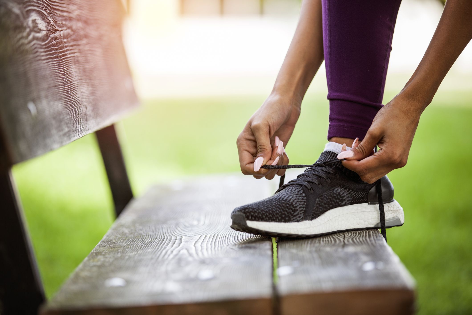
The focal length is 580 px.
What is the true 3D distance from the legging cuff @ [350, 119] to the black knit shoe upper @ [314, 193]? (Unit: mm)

about 142 mm

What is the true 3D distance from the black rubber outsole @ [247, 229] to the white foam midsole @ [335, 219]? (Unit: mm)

about 141 mm

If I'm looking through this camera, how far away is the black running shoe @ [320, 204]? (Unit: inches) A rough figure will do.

about 35 in

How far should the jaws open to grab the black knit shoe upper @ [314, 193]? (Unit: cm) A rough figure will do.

about 8 cm

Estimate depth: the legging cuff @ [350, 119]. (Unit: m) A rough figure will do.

about 0.94 m

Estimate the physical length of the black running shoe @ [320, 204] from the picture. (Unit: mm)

about 253 mm

